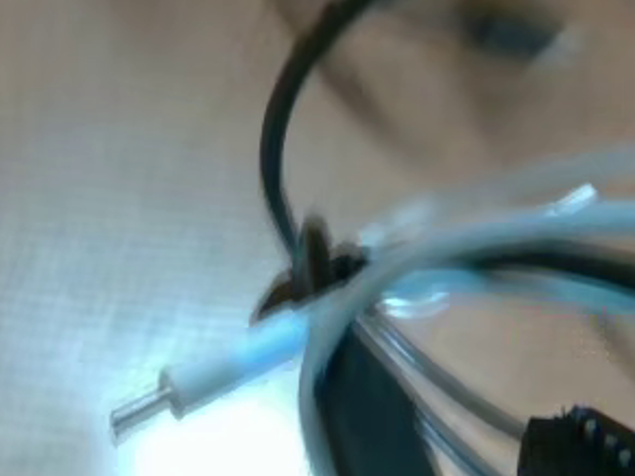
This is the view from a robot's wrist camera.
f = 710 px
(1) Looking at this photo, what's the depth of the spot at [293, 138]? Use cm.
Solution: Maybe 24.7 centimeters.
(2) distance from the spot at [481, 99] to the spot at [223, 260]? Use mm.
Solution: My estimate is 107 millimeters.
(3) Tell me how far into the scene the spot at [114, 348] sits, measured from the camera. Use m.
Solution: Depth: 0.255 meters.
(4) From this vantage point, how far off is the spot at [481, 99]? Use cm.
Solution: Approximately 25.5 centimeters.
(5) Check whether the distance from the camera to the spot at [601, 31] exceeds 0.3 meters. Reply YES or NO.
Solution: NO
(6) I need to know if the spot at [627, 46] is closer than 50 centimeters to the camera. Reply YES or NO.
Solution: YES
